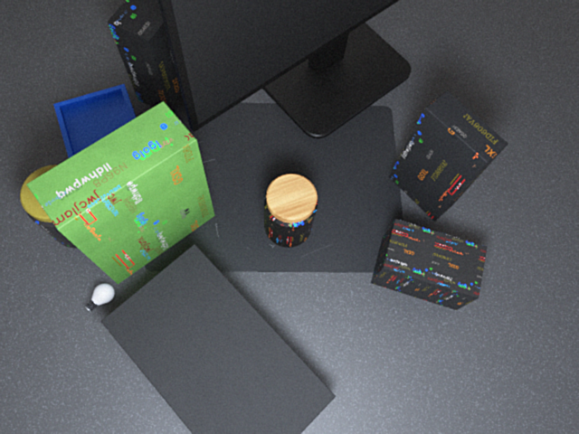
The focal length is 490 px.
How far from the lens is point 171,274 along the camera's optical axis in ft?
1.874

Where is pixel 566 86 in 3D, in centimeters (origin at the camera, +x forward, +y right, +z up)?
(80.3, 45.9, 21.6)

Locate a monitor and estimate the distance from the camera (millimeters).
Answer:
(273, 43), 603 millimeters

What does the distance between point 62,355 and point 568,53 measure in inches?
35.91

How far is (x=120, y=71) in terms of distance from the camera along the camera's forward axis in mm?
769

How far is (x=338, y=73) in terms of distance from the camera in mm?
776

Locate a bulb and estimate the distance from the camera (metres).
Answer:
(100, 296), 0.610 metres

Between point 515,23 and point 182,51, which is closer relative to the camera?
point 182,51

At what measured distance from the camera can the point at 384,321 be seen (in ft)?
2.099

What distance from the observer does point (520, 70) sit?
810 millimetres

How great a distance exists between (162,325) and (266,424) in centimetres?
15.7

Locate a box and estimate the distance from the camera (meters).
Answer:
(215,353), 0.540 meters

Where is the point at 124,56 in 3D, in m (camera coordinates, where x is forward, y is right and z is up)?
(0.653, -0.222, 0.216)

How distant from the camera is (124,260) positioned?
0.598 m

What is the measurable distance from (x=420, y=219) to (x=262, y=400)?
0.340 meters

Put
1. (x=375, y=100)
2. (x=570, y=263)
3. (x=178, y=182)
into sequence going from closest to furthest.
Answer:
(x=178, y=182)
(x=570, y=263)
(x=375, y=100)

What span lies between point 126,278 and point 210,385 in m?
0.201

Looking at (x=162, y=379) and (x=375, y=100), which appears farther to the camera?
(x=375, y=100)

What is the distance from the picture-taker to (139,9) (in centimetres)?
60.8

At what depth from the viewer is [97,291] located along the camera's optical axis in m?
0.611
